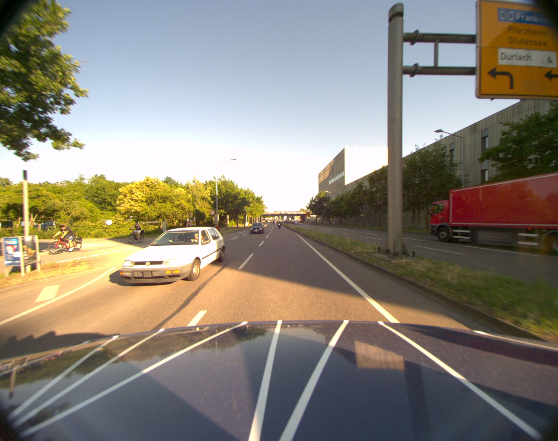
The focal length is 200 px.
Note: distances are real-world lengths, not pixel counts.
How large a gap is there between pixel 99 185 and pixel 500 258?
297ft

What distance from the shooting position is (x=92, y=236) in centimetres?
2240

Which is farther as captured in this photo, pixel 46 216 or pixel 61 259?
pixel 46 216

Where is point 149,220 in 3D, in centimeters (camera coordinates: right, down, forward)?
(-2101, -37, 3161)

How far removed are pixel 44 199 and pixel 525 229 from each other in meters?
42.5

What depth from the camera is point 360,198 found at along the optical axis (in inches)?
1625

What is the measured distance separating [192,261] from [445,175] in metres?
25.4

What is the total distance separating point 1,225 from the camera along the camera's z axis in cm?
2660

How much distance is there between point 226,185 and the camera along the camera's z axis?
103 feet

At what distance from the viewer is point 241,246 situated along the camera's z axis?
13464mm

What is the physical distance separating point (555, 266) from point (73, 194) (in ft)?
132

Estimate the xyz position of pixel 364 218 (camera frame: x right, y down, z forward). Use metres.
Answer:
(23.36, -1.06, 54.15)

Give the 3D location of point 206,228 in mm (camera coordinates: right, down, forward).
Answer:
(-13790, 1060, 36494)

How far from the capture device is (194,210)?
33.7 metres

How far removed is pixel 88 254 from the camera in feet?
36.9

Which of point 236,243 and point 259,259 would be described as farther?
point 236,243

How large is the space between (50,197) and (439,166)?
1813 inches

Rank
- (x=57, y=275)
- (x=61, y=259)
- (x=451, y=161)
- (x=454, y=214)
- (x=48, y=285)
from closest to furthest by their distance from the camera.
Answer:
(x=48, y=285)
(x=57, y=275)
(x=61, y=259)
(x=454, y=214)
(x=451, y=161)

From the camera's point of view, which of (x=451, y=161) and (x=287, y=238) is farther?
(x=451, y=161)

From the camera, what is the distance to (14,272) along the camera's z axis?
725 cm

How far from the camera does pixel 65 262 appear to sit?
902cm

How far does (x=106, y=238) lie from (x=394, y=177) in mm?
28443

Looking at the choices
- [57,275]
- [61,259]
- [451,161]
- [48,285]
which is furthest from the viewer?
[451,161]
